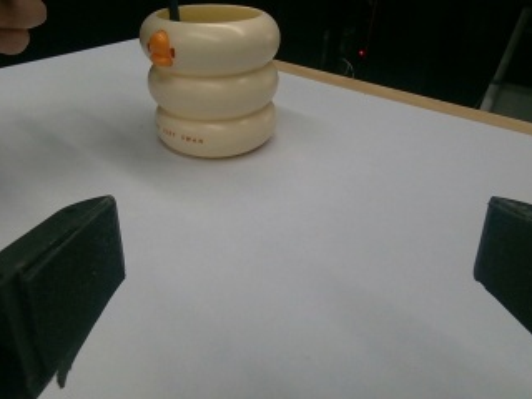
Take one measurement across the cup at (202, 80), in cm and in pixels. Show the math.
Actual span ~ 9.5 cm
Edges: (148, 80), (276, 80)
Apparent span = 276 - 148 = 128 px
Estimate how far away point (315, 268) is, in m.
0.20
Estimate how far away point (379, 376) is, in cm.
14.9
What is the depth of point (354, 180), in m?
0.27
